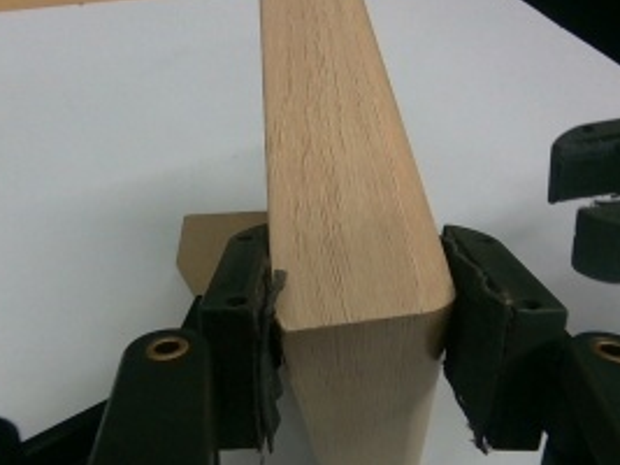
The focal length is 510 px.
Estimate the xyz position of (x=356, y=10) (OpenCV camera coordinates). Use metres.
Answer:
(0.012, -0.056, 0.129)

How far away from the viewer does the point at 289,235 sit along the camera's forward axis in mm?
81

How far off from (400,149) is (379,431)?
0.059m

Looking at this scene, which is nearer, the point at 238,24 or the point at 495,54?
the point at 238,24

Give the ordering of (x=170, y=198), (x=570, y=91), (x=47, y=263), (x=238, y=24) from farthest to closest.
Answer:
(x=570, y=91)
(x=238, y=24)
(x=170, y=198)
(x=47, y=263)

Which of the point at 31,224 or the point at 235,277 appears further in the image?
the point at 31,224

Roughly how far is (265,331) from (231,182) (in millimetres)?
195

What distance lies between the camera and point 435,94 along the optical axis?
1.176ft

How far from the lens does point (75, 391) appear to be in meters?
0.174

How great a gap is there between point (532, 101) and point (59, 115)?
324 mm

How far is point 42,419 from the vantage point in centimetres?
16.6

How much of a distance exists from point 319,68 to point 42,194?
17.0 centimetres

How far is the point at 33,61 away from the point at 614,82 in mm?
449

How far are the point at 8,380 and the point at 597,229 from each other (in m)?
0.190

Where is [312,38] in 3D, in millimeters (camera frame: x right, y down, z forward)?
(1, -46, 120)

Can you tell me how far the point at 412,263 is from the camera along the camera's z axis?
7.6cm

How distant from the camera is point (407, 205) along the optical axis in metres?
0.084

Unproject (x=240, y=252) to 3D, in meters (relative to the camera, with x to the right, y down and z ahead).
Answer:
(-0.012, 0.003, 0.086)

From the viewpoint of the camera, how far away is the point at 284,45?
119 millimetres

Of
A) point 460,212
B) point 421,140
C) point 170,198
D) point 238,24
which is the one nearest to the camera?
point 170,198

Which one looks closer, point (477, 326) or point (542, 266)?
point (477, 326)

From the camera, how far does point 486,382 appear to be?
7.0cm

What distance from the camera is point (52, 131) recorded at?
255 mm
